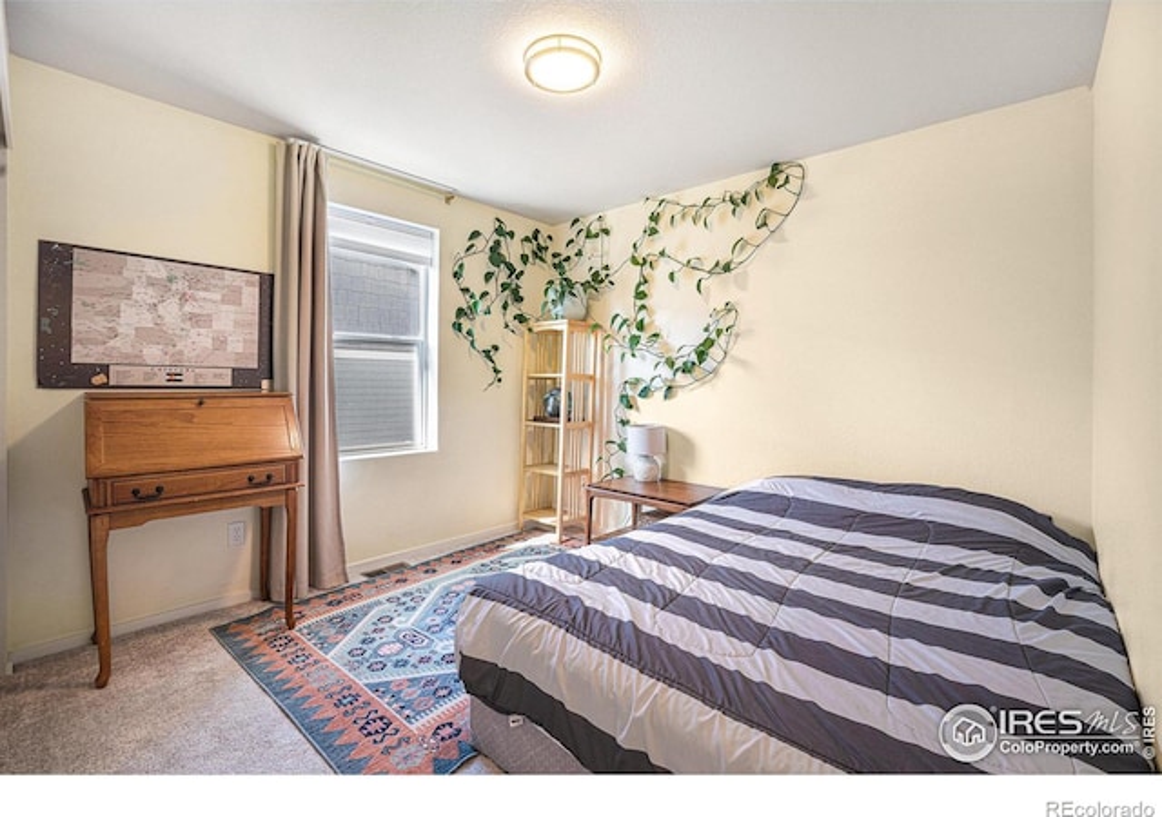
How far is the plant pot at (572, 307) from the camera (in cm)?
375.0
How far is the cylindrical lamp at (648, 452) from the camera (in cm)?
336.1
